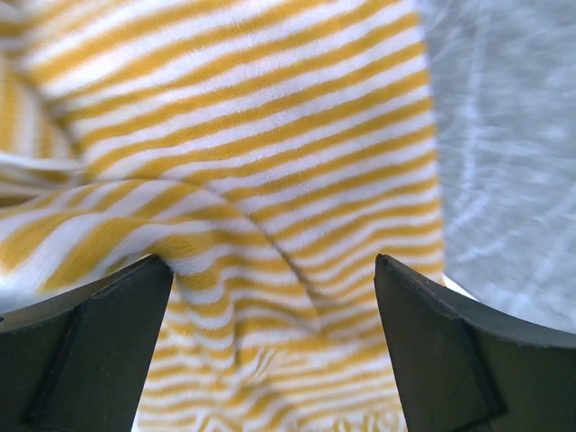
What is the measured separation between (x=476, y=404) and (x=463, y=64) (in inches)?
9.06

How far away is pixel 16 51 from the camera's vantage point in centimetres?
16.9

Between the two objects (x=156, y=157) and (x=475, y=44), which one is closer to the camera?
(x=156, y=157)

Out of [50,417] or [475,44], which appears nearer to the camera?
[50,417]

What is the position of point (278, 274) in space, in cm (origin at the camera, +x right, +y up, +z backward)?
(-0.5, -3.6, -22.7)

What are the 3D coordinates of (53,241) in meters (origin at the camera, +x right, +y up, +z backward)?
(-0.101, -0.010, -0.151)

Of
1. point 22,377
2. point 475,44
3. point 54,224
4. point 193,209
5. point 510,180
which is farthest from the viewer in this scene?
point 510,180

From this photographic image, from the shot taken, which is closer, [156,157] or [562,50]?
[156,157]

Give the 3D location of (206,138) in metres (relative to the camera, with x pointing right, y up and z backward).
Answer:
(-0.047, 0.047, -0.204)

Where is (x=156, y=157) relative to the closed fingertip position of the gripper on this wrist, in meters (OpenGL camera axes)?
(-0.070, 0.053, -0.055)

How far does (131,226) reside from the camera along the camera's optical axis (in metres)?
0.16

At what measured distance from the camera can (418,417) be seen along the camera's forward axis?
0.10 metres

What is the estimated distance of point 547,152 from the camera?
0.27 m

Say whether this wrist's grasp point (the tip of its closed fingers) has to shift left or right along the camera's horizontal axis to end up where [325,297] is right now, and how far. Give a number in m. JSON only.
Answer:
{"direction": "right", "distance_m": 0.033}

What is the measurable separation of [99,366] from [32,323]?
28 mm

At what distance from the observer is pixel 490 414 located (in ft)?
0.22

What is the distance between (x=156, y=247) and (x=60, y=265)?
4.0 centimetres

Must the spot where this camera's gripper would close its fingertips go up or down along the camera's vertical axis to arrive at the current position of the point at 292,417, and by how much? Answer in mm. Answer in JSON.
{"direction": "down", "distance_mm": 152}

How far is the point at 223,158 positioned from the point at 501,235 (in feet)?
0.75

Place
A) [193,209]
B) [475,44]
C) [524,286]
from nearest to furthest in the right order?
1. [193,209]
2. [475,44]
3. [524,286]

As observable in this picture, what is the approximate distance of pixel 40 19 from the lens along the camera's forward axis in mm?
171

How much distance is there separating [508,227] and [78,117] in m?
0.31

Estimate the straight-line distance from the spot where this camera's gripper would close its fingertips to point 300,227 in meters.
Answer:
0.08

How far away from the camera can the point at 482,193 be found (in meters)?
0.27

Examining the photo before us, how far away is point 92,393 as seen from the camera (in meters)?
0.09

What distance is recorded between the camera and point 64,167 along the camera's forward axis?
190 mm

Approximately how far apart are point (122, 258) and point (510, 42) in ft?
0.90
